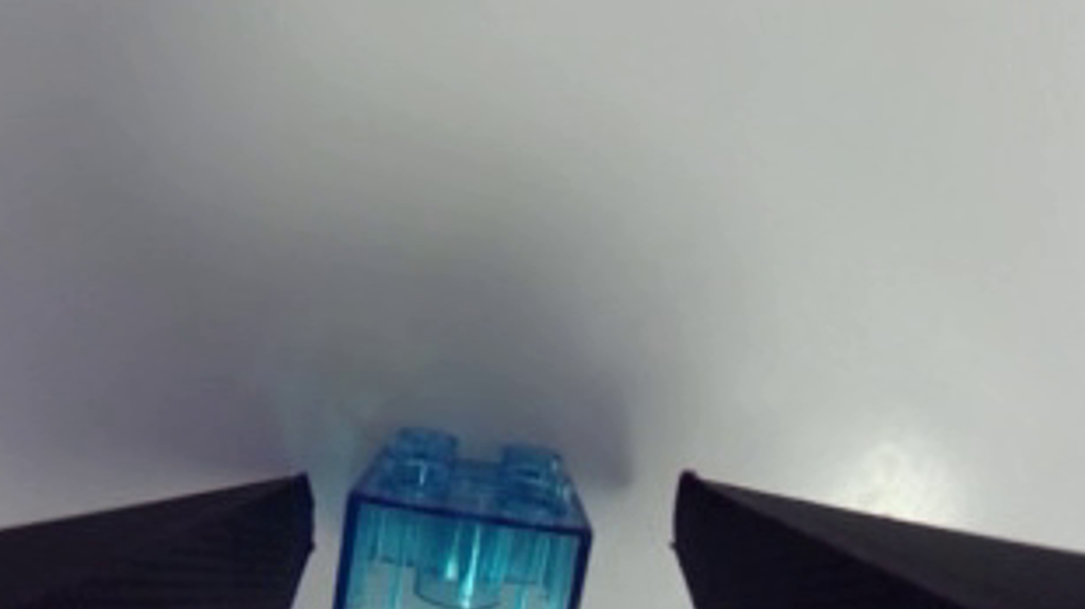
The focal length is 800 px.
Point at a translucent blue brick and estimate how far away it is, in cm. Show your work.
Location: (460, 540)
Edge pixels: (345, 524), (584, 561)
Size in pixels = sqrt((584 - 345)^2 + (561 - 524)^2) = 242 px
Real size: about 3.1 cm
Distance from the camera = focal length * real size / size in pixels = 800 * 3.1 / 242 = 10.2 cm
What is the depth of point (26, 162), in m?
0.127
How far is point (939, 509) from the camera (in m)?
0.127
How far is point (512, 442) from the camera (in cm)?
12.7
